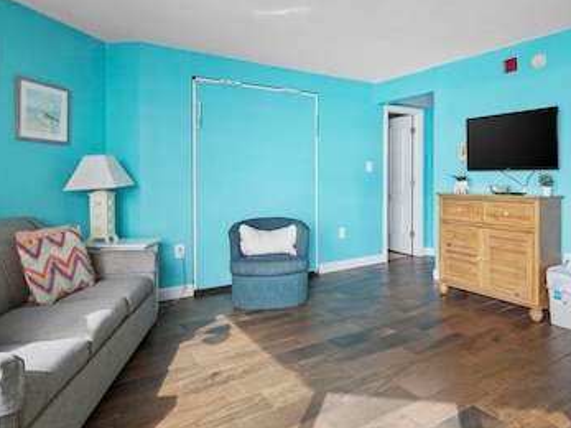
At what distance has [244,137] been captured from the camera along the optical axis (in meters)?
4.25

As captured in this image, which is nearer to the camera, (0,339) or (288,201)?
(0,339)

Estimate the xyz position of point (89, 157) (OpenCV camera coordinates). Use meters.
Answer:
(-1.46, -0.45, 3.40)

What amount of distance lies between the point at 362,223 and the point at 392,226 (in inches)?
43.1

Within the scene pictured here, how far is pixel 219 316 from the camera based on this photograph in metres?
3.50

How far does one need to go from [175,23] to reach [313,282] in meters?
2.72

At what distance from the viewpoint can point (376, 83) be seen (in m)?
4.98

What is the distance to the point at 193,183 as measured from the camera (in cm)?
405

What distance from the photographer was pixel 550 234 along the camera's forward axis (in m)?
3.10

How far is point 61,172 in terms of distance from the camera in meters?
3.47

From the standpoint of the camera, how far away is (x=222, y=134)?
163 inches

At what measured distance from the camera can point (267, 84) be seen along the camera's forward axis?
430 cm

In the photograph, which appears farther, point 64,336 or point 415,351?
point 415,351

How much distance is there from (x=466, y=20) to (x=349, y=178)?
7.66ft

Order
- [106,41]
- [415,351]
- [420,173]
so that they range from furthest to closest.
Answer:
[420,173] > [106,41] > [415,351]

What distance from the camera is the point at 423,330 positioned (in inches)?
118

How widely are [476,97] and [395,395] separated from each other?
2882mm

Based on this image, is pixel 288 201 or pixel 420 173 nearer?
pixel 288 201

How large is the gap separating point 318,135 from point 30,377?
3544mm

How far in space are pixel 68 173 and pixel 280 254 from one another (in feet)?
5.90

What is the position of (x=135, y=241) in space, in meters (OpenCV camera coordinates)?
(-1.11, 0.19, 3.45)

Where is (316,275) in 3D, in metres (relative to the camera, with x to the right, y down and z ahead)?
(0.38, 0.66, 4.69)

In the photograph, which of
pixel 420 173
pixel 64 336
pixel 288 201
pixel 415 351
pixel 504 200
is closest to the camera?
pixel 64 336
